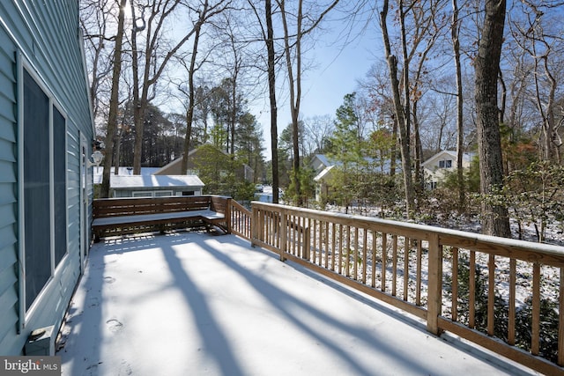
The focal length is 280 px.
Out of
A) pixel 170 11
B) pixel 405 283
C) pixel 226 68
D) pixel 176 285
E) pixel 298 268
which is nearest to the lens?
pixel 405 283

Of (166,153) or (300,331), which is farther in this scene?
(166,153)

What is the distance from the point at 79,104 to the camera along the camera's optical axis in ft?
12.4

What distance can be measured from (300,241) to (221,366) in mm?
2253

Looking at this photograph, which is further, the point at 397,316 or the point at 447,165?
the point at 447,165

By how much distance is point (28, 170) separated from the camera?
1.53 m

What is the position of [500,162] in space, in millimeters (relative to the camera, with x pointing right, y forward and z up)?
(3404, 4281, 397)

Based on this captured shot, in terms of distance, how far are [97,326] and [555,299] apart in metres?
4.87

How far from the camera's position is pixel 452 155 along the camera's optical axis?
71.3 ft

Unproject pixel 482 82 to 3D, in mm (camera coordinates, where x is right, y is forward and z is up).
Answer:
(3111, 4273, 1641)

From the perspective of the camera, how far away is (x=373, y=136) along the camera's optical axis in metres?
9.88

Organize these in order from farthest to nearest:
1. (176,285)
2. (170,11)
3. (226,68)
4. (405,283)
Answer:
(170,11)
(226,68)
(176,285)
(405,283)

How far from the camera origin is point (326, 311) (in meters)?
2.63

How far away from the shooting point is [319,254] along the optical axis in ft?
11.5

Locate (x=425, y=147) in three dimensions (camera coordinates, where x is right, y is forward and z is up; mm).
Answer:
(14747, 28359, 4174)

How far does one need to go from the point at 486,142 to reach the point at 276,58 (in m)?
3.82

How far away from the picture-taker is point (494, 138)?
4.24m

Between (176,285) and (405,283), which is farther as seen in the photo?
(176,285)

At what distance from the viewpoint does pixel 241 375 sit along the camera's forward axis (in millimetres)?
1784

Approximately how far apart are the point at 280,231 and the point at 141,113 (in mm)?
9581

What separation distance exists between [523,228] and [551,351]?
639 centimetres

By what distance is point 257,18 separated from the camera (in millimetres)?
8719

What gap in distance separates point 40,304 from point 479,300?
11.7 feet
